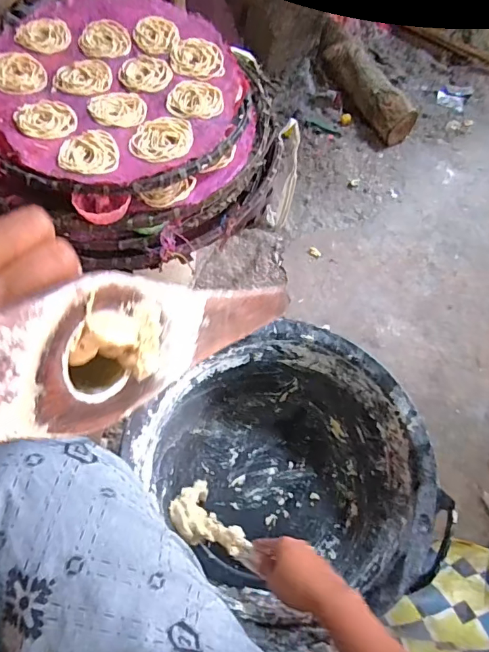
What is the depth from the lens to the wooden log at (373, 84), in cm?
121.8
